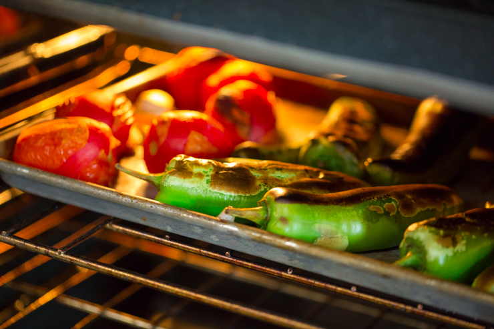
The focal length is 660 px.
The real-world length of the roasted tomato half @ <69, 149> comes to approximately 5.7 centimeters.
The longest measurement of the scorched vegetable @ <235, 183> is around 13.0 centimeters.
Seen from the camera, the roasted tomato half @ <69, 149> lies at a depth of 37.6 centimeters.
